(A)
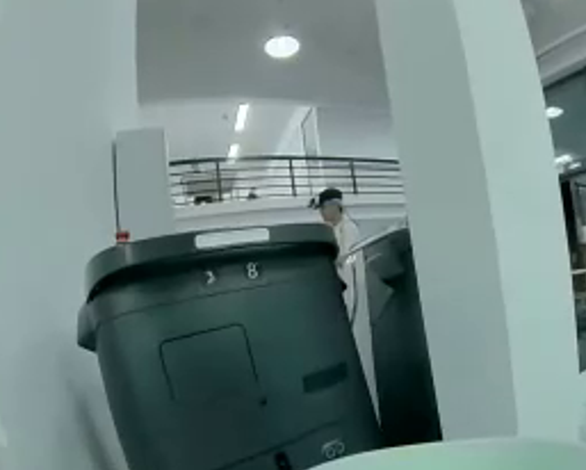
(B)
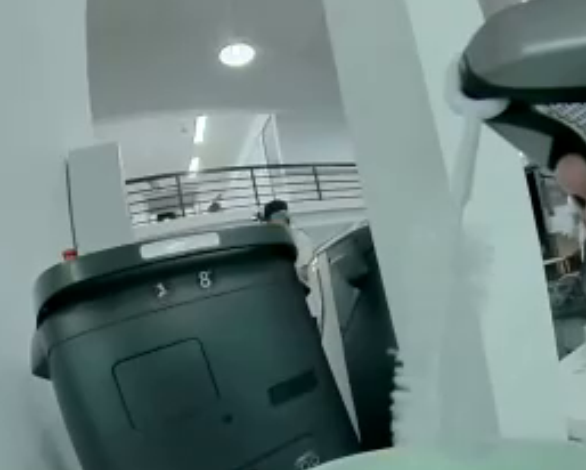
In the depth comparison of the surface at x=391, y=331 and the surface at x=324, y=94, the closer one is the surface at x=391, y=331.
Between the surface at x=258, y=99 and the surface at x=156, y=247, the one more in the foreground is the surface at x=156, y=247.
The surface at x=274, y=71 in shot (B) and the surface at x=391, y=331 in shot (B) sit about 522.6cm from each other.
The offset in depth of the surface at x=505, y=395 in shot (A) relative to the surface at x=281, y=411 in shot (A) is -21.5cm.
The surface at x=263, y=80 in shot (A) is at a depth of 550.4cm.
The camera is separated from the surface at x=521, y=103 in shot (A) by 53.1cm.
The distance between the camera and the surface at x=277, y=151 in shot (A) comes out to 575.8cm.
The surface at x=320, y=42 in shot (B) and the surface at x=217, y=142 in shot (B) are 200.3cm apart.
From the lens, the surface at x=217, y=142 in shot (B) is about 567.8cm away.
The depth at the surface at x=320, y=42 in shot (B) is 505.1cm.
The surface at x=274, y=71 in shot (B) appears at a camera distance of 534.3cm.
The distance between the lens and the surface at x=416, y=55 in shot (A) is 64.5cm.
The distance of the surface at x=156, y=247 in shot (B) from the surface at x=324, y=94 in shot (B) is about 538.1cm.
